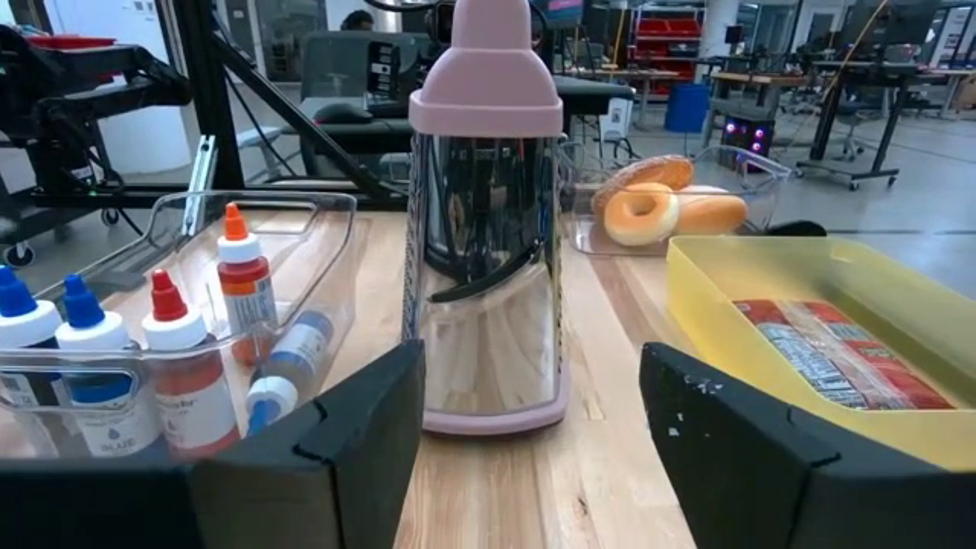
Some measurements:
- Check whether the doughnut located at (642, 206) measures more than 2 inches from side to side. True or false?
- true
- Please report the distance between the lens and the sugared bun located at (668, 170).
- 621 millimetres
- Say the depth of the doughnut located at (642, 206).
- 606 millimetres
